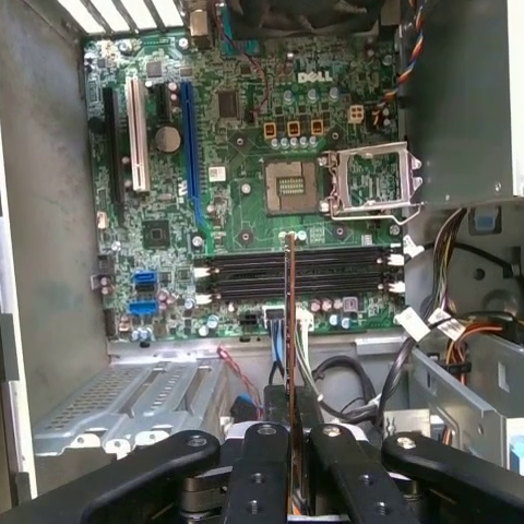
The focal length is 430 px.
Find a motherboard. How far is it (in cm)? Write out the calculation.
Pixel: (213, 133)
Edges: (240, 48), (249, 335)
Span in pixels = sqrt((249 - 240)^2 + (335 - 48)^2) = 287 px
True span ≈ 22.6 cm
Depth = focal length * true span / span in pixels = 430 * 22.6 / 287 = 33.9 cm
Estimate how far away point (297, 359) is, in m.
0.303
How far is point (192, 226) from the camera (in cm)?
34.6
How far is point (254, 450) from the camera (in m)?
0.105
